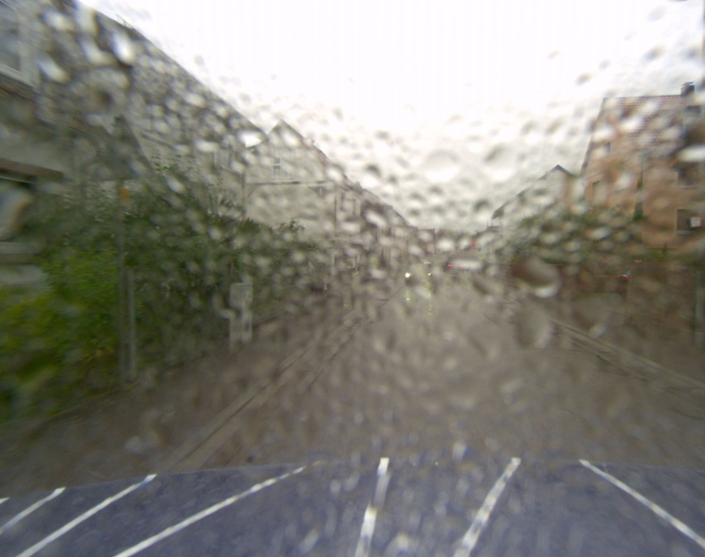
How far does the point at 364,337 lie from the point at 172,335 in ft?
12.3

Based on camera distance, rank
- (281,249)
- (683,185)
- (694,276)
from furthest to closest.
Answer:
(683,185) → (281,249) → (694,276)

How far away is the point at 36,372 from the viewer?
13.5 ft

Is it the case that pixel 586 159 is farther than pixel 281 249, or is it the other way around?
pixel 586 159

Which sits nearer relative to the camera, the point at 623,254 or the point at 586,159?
the point at 623,254

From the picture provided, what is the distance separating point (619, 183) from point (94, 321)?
29864 mm

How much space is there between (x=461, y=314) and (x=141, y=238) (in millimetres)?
8729

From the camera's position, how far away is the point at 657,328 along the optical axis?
7.66 meters

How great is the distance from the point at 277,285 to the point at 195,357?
570 cm

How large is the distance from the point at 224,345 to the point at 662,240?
84.0 ft

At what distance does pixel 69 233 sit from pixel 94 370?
94.3 inches

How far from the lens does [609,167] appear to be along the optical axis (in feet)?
84.4

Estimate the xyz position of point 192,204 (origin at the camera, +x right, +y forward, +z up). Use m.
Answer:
(-2.54, 6.47, 1.20)

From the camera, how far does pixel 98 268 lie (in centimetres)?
501

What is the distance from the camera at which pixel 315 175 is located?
2482cm

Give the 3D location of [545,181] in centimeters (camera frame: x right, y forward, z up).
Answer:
(2074, 3959, 1040)

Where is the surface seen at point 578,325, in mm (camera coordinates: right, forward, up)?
(5738, 9402, -1193)

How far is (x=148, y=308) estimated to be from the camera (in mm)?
6675

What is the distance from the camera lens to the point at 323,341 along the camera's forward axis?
8.18 metres

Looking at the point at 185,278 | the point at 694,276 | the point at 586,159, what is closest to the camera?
the point at 185,278

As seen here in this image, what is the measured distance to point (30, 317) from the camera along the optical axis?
392cm

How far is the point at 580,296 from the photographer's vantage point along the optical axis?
14.0m

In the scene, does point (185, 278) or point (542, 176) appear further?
point (542, 176)
